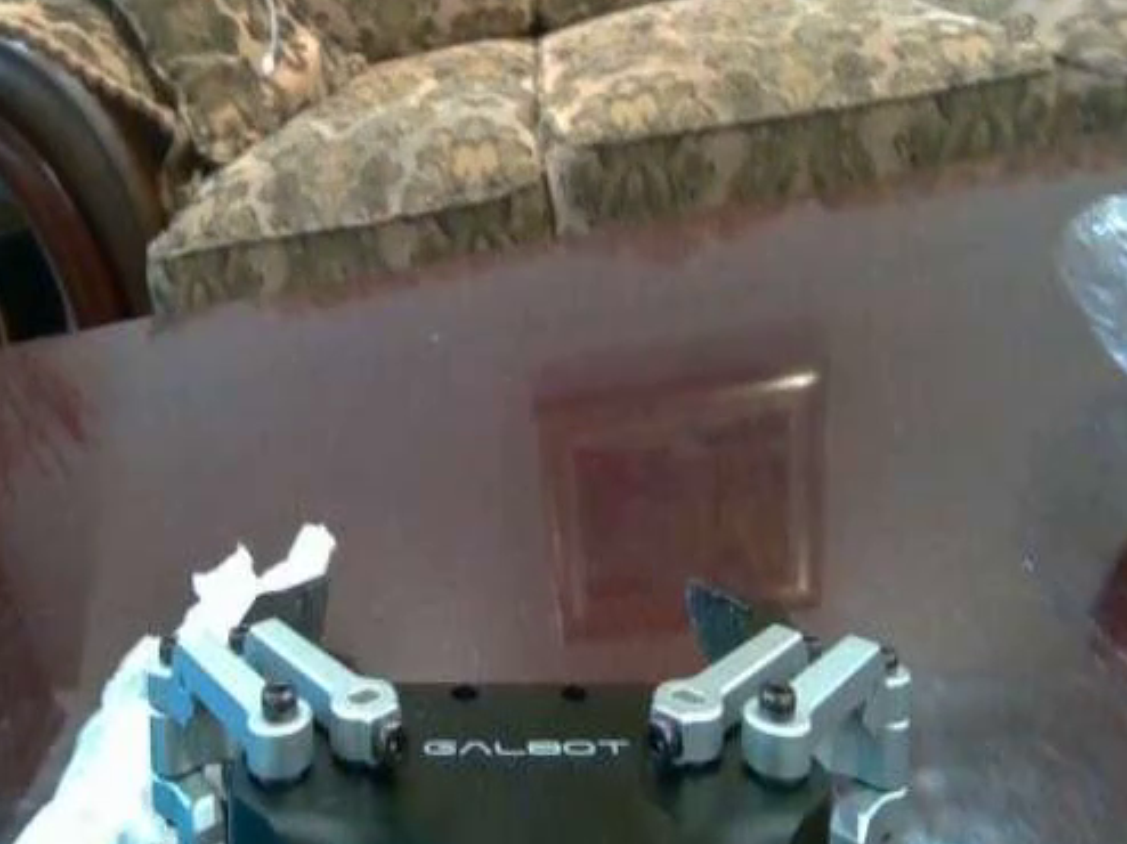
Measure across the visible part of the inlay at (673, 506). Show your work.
Real span: about 10.8 cm
Edge pixels: (550, 519), (818, 493)
Span in pixels = sqrt((818 - 550)^2 + (519 - 493)^2) = 269 px
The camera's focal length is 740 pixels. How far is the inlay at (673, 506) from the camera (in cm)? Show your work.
Distance from the camera = focal length * real span / span in pixels = 740 * 10.8 / 269 = 29.7 cm
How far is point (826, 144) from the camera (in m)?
0.808
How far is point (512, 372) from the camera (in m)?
0.403
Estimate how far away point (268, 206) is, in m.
0.917
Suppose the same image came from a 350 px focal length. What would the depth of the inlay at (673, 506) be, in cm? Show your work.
Distance from the camera = focal length * real span / span in pixels = 350 * 10.8 / 269 = 14.1 cm
